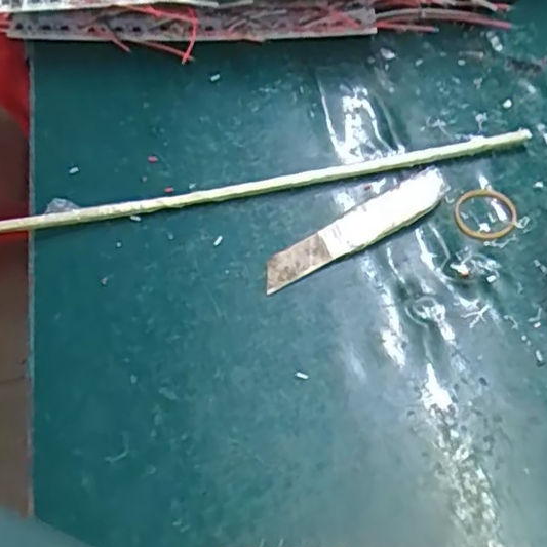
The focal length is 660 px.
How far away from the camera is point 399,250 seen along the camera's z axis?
324mm

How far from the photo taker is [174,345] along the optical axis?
304 mm

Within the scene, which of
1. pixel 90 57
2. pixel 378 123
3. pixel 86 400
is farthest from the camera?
pixel 90 57

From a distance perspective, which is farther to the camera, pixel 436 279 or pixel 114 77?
pixel 114 77

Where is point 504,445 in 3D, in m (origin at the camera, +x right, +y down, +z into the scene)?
(0.095, 0.071, 0.275)

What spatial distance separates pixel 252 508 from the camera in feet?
0.867

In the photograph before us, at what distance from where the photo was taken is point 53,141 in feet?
1.211

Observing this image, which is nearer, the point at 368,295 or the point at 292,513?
the point at 292,513

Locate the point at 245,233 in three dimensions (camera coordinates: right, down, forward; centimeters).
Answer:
(-1.4, -2.0, 33.3)

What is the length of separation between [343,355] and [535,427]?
0.277ft

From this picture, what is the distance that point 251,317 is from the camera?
31.0 centimetres

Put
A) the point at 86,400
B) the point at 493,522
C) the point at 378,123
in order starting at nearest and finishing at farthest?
1. the point at 493,522
2. the point at 86,400
3. the point at 378,123

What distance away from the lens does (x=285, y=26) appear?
1.363ft

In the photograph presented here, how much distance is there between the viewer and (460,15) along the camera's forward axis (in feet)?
1.314

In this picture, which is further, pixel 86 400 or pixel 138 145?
pixel 138 145

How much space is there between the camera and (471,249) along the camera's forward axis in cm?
32.4

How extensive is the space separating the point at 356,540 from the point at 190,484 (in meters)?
0.069

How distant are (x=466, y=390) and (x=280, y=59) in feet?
0.739

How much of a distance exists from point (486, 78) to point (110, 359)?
26.4cm

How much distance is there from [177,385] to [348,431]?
0.252ft

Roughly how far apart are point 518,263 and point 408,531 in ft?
0.454

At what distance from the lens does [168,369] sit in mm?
296

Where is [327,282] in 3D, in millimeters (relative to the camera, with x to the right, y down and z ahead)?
(26, 4, 318)
